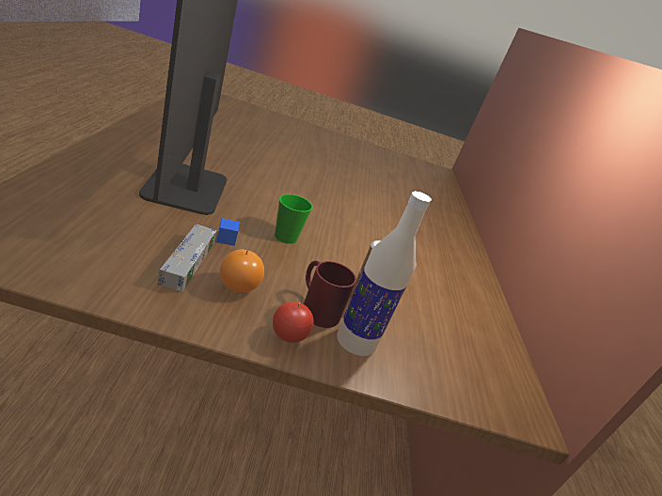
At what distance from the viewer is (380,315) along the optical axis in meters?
0.76

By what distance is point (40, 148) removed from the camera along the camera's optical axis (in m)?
2.29

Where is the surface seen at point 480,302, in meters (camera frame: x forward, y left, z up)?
(1.082, -0.349, -0.129)

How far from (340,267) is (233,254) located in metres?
0.20

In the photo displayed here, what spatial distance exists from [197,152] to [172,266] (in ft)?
1.15

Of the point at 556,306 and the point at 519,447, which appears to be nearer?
the point at 519,447

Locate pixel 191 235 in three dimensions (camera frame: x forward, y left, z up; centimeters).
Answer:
(89.5, 27.4, 2.5)

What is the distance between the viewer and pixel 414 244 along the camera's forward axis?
0.72m

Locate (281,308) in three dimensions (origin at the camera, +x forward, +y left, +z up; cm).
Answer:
(76.2, 8.2, -10.1)

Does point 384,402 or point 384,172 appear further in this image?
point 384,172

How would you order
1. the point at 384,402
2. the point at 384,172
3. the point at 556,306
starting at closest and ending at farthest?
the point at 384,402 < the point at 556,306 < the point at 384,172

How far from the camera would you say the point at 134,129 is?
4.306 ft

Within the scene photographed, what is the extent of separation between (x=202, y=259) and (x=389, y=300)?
380 mm

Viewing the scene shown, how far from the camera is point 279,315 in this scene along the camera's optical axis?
2.473 feet

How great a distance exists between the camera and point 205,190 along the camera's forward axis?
1.11m

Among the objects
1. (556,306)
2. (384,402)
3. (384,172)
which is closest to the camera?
(384,402)

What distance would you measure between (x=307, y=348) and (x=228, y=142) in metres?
0.88

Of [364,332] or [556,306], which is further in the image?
[556,306]

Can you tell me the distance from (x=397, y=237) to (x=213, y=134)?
95.1 centimetres

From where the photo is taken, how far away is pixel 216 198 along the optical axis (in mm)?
1097

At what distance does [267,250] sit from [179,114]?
1.093ft

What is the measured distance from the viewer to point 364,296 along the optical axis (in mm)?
754

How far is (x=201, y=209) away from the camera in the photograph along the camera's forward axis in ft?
3.40
